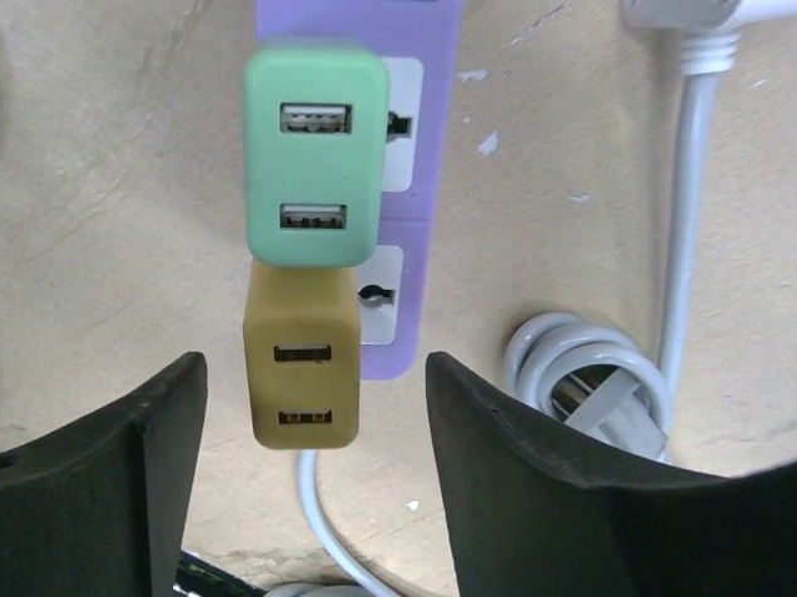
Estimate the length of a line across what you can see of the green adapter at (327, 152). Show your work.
Real size: about 2.5 cm
Endpoints: (245, 152), (384, 152)
Size in the image = 384 - 245 = 139 px
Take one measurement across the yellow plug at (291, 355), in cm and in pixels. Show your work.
Real size: about 2.4 cm
Endpoints: (246, 354), (359, 357)
Size in the image = sqrt((359 - 246)^2 + (357 - 354)^2) = 113 px
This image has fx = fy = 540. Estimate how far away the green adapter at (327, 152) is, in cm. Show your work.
Distance = focal length * real size / size in the image = 540 * 2.5 / 139 = 9.7 cm
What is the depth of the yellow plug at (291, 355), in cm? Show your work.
Distance = focal length * real size / size in the image = 540 * 2.4 / 113 = 11.5 cm
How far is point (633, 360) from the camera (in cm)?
17.5
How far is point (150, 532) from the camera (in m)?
0.10
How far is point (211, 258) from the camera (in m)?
0.19
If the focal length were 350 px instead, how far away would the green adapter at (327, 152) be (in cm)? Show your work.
Distance = focal length * real size / size in the image = 350 * 2.5 / 139 = 6.3 cm
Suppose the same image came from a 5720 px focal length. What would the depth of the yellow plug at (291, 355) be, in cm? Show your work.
Distance = focal length * real size / size in the image = 5720 * 2.4 / 113 = 121.5 cm
